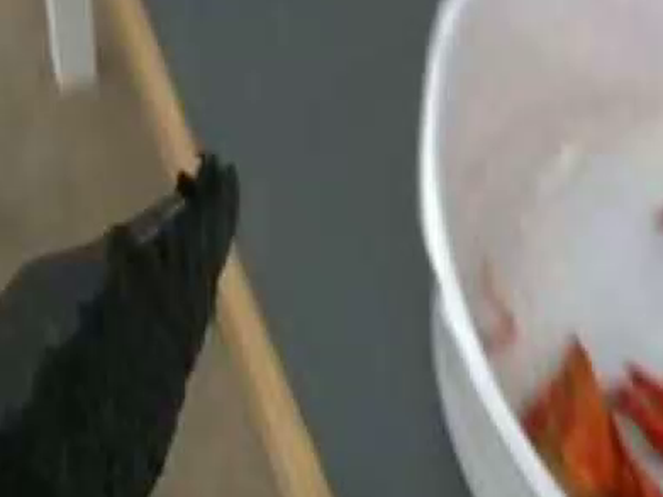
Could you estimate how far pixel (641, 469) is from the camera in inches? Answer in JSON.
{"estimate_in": 11}
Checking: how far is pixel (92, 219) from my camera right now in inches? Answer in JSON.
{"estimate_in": 47}
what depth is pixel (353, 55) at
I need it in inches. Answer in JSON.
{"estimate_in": 15}
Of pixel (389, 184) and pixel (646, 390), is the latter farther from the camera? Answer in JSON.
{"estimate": false}
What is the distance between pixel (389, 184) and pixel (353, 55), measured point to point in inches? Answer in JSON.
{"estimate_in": 2}
